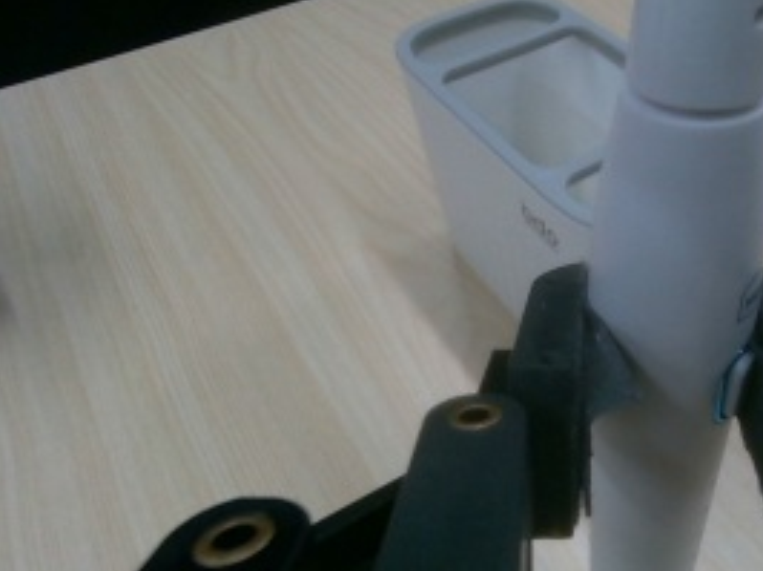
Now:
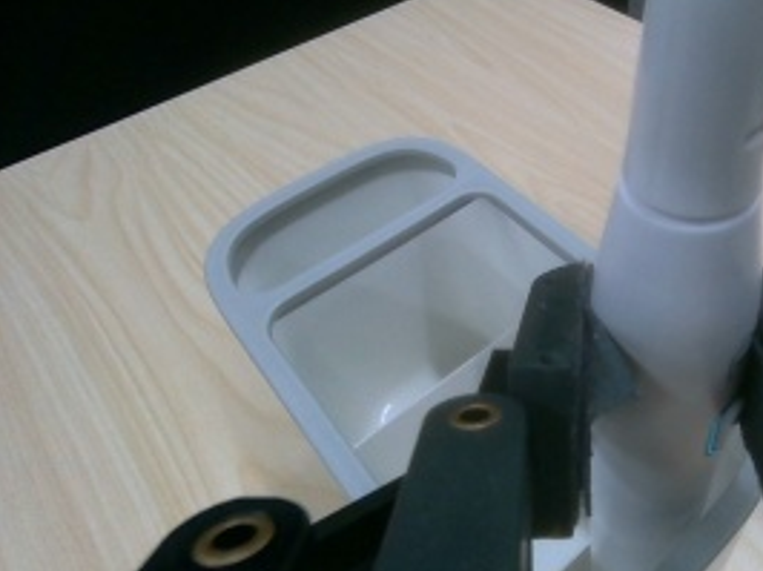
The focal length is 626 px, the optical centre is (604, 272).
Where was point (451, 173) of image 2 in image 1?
[554, 20]
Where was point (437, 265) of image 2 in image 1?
[535, 87]
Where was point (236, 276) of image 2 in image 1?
[415, 58]
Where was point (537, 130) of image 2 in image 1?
hidden
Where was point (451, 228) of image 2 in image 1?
[551, 55]
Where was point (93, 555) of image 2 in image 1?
[259, 289]
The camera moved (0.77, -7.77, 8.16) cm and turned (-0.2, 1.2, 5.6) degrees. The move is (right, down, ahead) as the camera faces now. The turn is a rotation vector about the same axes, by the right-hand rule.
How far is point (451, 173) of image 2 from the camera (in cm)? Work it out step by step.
Match in image 1: (554, 20)
Lens distortion: small
With the camera's turn undone = (554, 20) rotated by (0.2, -1.2, -5.6) degrees = (516, 24)
Disparity in y = 24 - 173 = -149 px
Pixels from centre = 24 - 272 = -248 px
Depth = (focal length * move down - pixels from centre * move ahead) / disparity = (626 * (-7.77) - (-248) * 8.16) / (-149) = (-4864.02 - (-2023.68)) / (-149) = -2840.34 / (-149) = 19.1 cm
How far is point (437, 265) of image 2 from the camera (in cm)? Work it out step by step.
Match in image 1: (535, 87)
Lens distortion: small
With the camera's turn undone = (535, 87) rotated by (0.2, -1.2, -5.6) degrees = (504, 92)
Disparity in y = 92 - 265 = -173 px
Pixels from centre = 92 - 272 = -180 px
Depth = (focal length * move down - pixels from centre * move ahead) / disparity = (626 * (-7.77) - (-180) * 8.16) / (-173) = (-4864.02 - (-1468.8)) / (-173) = -3395.22 / (-173) = 19.6 cm
